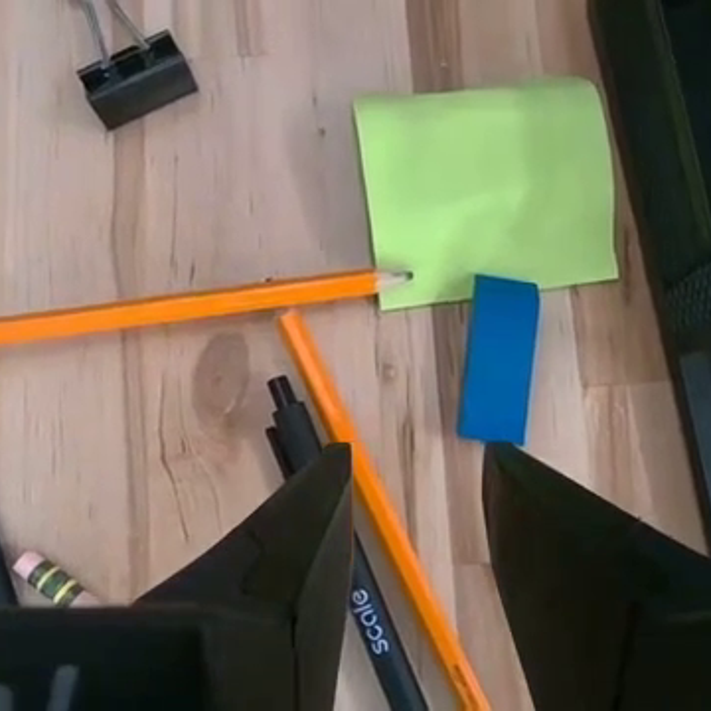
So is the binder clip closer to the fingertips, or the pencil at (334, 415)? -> The pencil.
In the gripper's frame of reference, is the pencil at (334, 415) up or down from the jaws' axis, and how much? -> 2.6 cm down.
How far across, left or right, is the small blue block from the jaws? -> 2.9 cm to the right.
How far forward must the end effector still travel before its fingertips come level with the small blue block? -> Around 8.7 cm.
